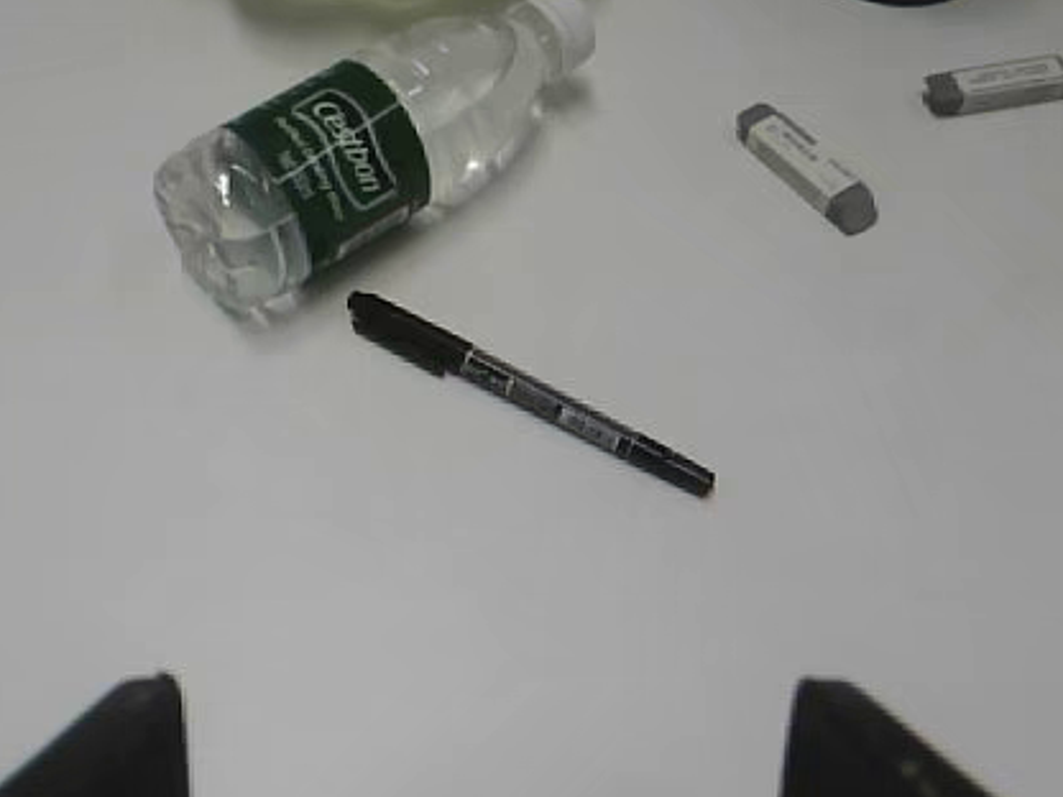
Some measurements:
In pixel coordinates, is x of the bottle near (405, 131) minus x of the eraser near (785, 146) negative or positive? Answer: negative
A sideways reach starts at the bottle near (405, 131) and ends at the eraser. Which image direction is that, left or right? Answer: right
